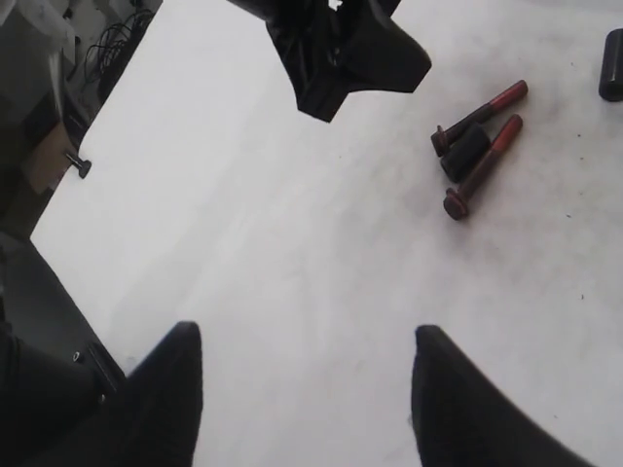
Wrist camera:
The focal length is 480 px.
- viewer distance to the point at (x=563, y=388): 9.8 inches
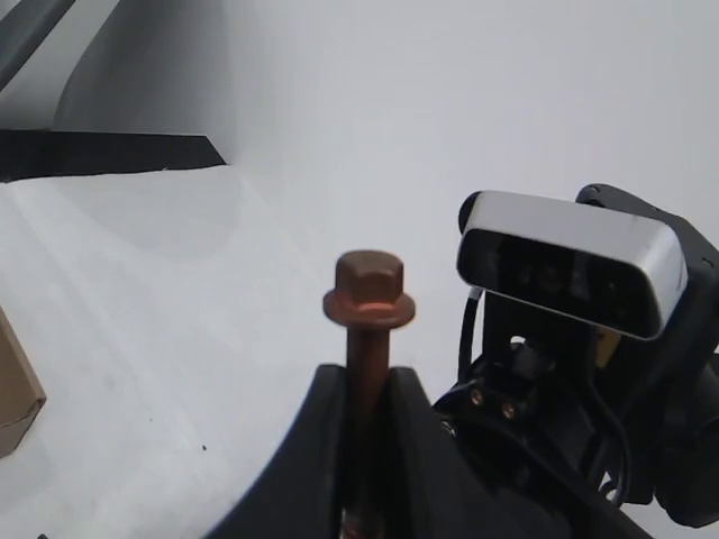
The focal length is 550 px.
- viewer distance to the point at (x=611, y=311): 6.7 inches
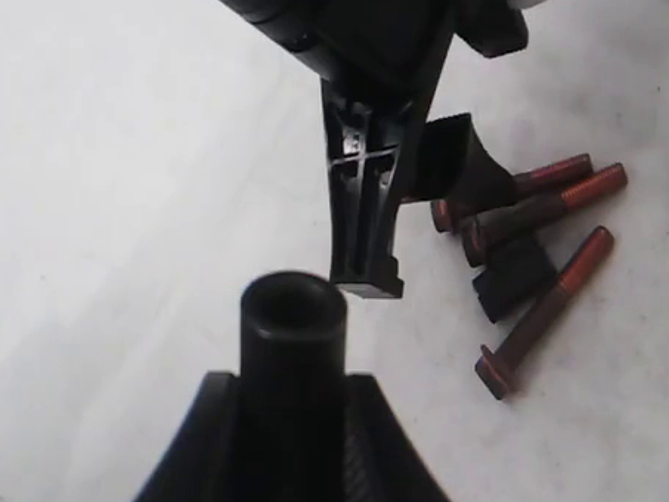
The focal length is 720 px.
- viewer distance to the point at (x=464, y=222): 12.8 inches
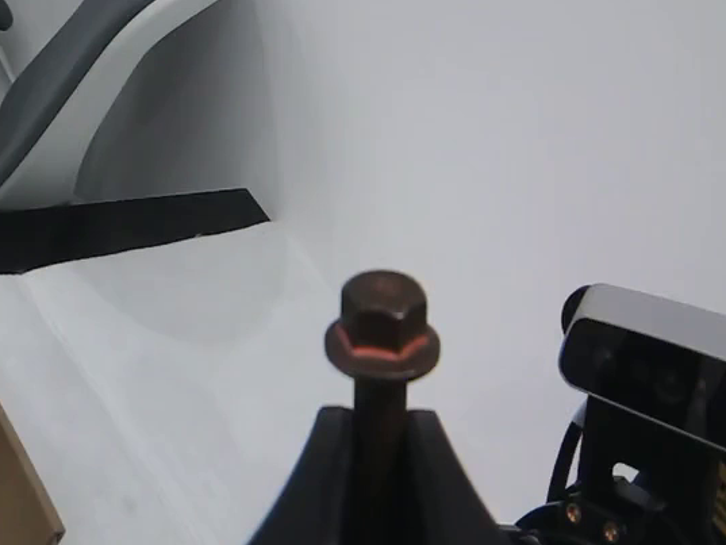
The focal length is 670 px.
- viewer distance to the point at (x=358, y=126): 22.5 inches
